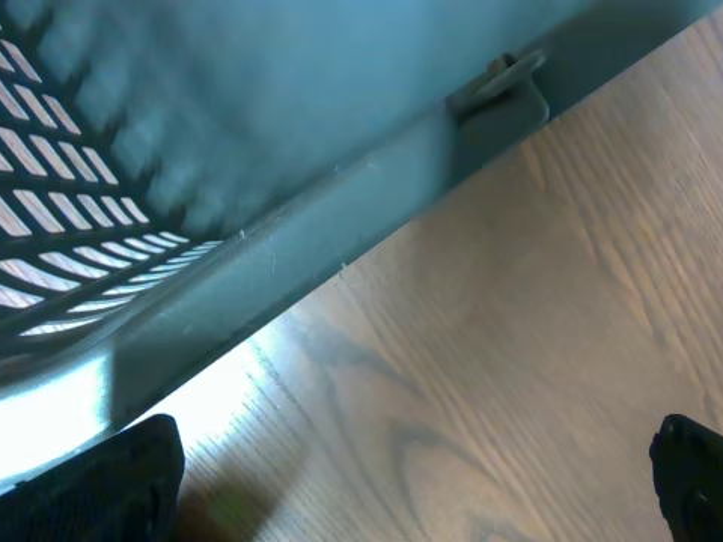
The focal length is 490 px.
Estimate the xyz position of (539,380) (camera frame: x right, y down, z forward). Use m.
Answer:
(0.149, 0.091, 0.394)

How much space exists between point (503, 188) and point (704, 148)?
18.8 cm

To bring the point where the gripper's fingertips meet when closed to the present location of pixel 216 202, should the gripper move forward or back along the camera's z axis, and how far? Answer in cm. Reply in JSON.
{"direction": "forward", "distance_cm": 23.8}

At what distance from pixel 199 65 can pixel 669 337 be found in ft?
1.401

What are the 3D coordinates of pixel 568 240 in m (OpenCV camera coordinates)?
(0.171, -0.026, 0.389)

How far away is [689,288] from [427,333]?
0.780 feet

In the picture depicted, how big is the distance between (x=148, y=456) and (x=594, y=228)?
1.259 feet

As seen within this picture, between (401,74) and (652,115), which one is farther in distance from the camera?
(652,115)

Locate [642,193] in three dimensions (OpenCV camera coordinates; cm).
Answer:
(23.8, -6.6, 39.1)

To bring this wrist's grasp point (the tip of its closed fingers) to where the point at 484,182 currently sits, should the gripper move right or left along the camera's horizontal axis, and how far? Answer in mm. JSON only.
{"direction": "right", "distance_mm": 89}

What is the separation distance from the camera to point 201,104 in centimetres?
33.2

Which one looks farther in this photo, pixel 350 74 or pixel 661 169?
pixel 661 169

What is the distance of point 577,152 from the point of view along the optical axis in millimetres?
385

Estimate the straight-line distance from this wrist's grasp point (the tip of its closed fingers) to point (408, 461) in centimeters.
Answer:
31.9

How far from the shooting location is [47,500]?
0.235ft

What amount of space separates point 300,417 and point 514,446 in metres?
0.177

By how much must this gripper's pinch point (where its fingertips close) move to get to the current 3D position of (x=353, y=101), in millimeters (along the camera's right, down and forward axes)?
(-14, -147, 233)

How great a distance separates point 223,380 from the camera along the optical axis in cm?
37.4

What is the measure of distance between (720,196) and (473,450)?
309 millimetres

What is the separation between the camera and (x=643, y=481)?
0.407 m

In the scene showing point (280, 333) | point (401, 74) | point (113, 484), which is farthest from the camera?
point (280, 333)

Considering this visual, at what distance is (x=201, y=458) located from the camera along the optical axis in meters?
0.376

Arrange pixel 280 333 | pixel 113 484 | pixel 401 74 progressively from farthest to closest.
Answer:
pixel 280 333
pixel 401 74
pixel 113 484

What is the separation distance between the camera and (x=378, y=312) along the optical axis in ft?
1.248

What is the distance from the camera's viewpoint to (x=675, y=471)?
0.079 m

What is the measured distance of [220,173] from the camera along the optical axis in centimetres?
33.2

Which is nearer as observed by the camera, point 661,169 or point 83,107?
point 83,107
